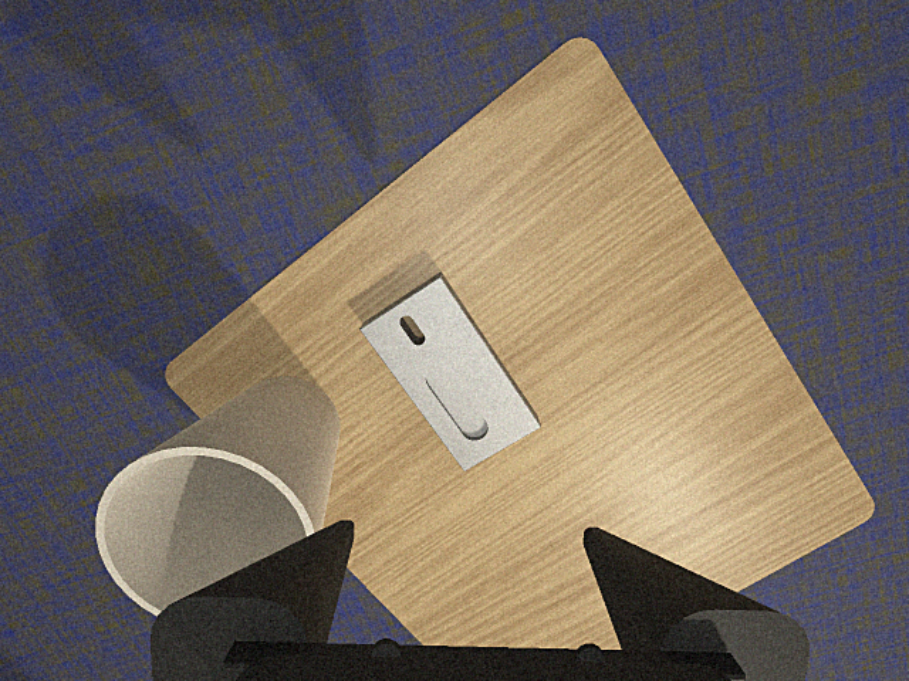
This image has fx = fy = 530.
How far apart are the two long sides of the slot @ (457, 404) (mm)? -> 13 mm
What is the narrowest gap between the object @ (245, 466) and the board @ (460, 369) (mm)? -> 36 mm
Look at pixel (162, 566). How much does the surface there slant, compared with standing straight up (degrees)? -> 7 degrees
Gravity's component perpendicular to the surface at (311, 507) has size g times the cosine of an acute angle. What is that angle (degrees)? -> 84 degrees
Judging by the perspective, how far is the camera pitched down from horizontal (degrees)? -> 73 degrees
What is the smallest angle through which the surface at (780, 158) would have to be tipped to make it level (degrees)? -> 0 degrees
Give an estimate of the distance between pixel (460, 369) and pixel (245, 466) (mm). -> 108 mm
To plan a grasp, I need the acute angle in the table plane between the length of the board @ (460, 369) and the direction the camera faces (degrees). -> 34 degrees
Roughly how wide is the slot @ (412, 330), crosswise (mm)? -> 7 mm
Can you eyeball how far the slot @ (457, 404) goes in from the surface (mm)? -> 4 mm
